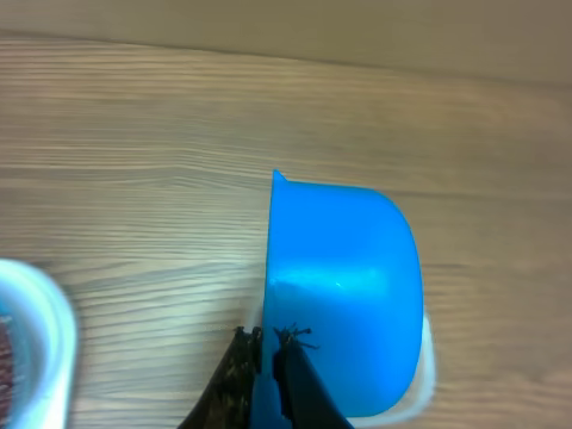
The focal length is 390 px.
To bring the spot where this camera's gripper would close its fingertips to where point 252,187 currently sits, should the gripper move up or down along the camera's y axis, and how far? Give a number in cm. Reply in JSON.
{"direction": "up", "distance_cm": 6.4}

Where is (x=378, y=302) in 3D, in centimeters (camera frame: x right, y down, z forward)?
(2.5, 2.4, 10.5)

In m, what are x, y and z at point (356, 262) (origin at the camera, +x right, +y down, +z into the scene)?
(0.020, 0.013, 0.108)

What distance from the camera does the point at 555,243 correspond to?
18.80 inches

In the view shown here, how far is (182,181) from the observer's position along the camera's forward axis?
0.408 m

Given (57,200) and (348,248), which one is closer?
(348,248)

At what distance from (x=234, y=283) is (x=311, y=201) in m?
0.284

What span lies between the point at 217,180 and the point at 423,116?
0.900 ft

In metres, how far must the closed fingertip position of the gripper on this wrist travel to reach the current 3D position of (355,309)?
0.024

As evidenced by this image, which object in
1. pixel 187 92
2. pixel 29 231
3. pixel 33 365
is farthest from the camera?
pixel 187 92

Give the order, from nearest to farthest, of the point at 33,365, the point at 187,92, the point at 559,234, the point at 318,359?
the point at 318,359 → the point at 33,365 → the point at 187,92 → the point at 559,234

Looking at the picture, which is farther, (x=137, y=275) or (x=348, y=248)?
(x=137, y=275)

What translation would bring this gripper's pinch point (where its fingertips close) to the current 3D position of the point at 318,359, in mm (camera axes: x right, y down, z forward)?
(11, 3, 6)

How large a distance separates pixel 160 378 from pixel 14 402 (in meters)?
0.112

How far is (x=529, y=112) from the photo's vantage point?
0.528 m

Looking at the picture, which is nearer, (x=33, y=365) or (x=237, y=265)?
(x=33, y=365)

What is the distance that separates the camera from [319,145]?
452 millimetres

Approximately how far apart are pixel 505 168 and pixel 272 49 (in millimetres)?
328

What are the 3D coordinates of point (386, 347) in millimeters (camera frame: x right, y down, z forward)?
(27, 35, 103)

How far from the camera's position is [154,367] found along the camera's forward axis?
354 mm

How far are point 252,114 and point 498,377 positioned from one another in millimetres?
394

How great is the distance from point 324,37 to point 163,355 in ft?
1.264

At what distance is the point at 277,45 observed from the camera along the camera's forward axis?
1.505 feet

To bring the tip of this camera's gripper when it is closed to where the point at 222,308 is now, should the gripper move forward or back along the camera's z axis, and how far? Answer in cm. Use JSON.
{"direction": "forward", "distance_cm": 28.5}

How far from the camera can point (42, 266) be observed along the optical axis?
358 millimetres

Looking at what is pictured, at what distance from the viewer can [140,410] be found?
34.2cm

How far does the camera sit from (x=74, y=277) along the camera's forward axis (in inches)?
14.22
